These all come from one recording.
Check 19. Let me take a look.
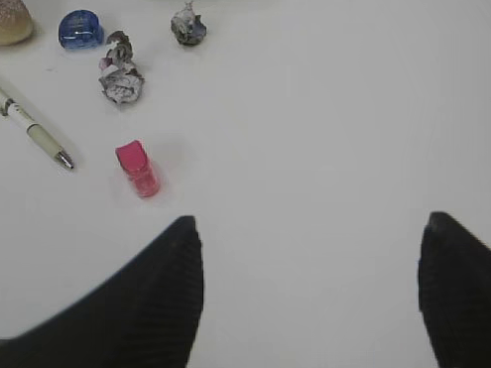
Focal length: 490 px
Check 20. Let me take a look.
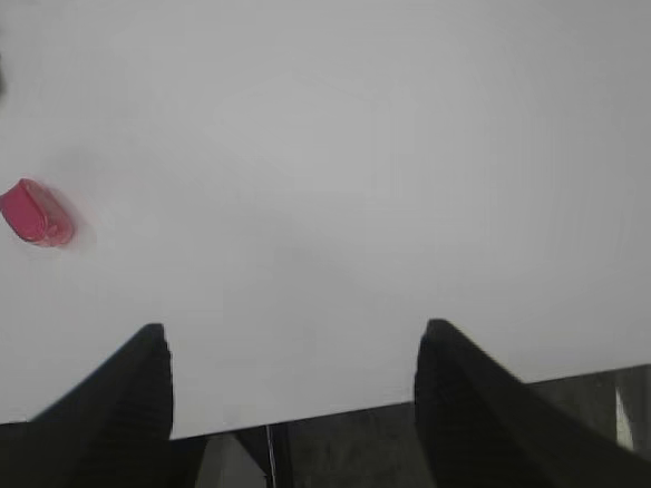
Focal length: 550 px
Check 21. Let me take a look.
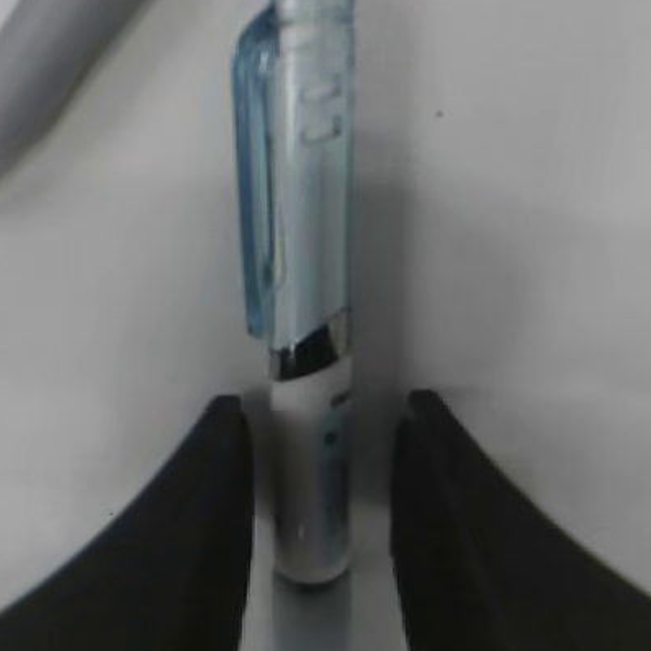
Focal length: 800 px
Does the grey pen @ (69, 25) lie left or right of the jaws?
left

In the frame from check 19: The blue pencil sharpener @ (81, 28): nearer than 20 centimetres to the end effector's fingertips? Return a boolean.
false

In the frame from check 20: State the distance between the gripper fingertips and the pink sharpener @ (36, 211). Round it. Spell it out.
twenty-two centimetres

